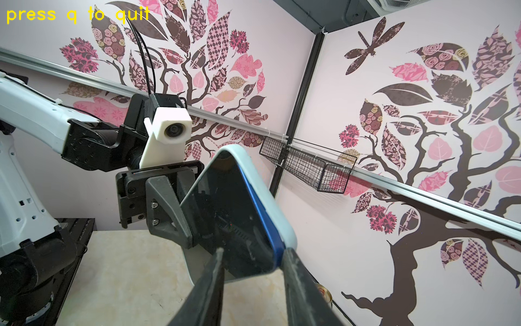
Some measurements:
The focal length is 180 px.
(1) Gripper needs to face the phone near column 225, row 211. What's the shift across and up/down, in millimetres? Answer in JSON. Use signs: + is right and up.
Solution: {"right_mm": -16, "up_mm": 4}
